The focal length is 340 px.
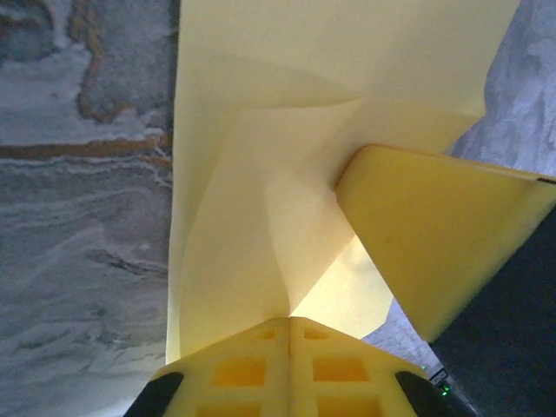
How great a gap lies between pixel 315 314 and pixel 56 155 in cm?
8.9

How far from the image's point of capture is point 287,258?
8.5 centimetres

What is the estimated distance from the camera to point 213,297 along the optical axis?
0.076m

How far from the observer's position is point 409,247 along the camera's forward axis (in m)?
0.067

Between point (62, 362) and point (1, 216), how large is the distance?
33mm

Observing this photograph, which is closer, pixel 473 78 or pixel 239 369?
pixel 239 369

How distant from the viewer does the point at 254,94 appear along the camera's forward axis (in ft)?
0.188

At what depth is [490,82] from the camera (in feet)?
0.353

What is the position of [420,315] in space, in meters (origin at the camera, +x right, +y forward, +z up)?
(0.026, 0.063, -0.020)

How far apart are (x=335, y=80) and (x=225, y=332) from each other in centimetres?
6.4

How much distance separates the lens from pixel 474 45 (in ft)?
0.294

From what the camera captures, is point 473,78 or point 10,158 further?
point 473,78

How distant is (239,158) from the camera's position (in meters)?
0.062

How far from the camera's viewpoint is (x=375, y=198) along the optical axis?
0.243 feet

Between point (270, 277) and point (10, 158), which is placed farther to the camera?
point (270, 277)

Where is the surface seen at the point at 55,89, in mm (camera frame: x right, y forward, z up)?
(-27, 40, 14)

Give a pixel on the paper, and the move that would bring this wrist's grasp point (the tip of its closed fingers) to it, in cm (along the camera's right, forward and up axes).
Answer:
(243,216), offset (-0.9, -2.3, 3.3)
